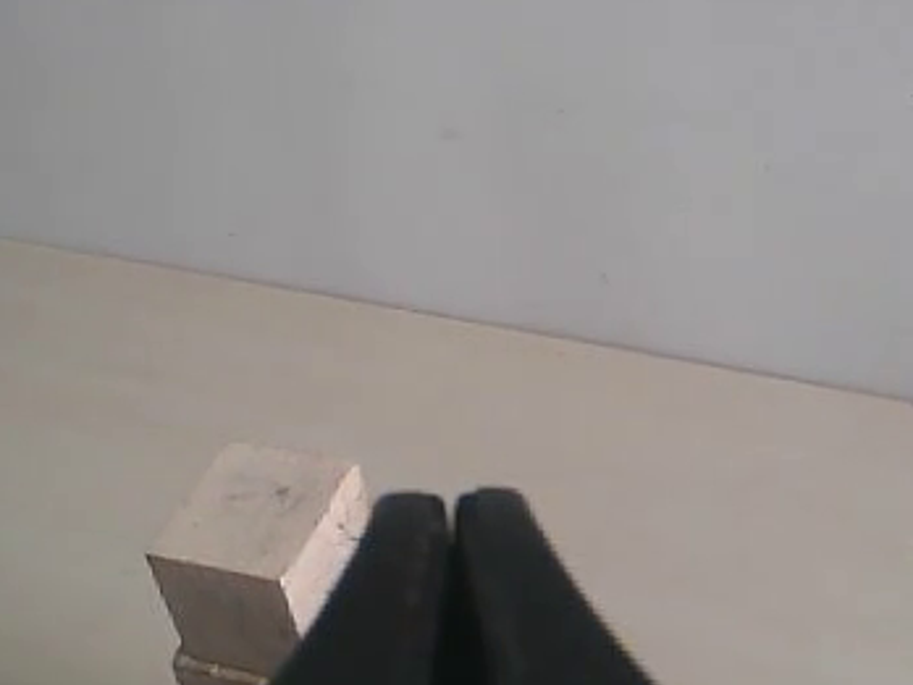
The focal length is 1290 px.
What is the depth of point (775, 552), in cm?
58.1
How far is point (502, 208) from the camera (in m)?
0.708
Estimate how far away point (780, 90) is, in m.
0.587
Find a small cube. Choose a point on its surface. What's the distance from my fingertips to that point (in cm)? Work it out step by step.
Where the fingertips would meet: pixel (451, 592), depth ≈ 12.0 cm
Small cube: pixel (247, 560), depth ≈ 30.7 cm
Ahead = object depth - fingertip depth = 30.7 - 12.0 = 18.7 cm
Right of the fingertips ≈ -4.6 cm
Down from the fingertips ≈ 4.5 cm
Total distance = sqrt(ahead^2 + right^2 + down^2) = sqrt(18.7^2 + (-4.6)^2 + 4.5^2) = 19.8 cm
